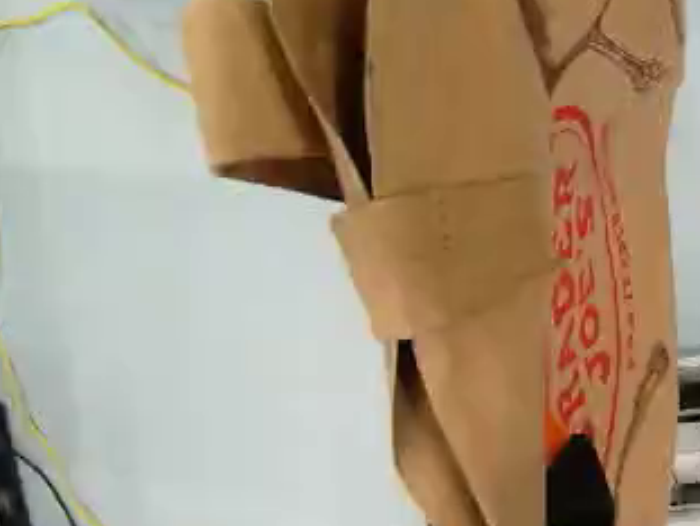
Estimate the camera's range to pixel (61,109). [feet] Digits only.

5.2

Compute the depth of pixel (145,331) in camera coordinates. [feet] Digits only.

5.2

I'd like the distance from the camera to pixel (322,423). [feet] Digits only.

4.6

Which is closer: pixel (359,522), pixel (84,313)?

pixel (359,522)

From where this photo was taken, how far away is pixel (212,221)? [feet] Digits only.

4.7

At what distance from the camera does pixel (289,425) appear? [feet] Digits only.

4.7

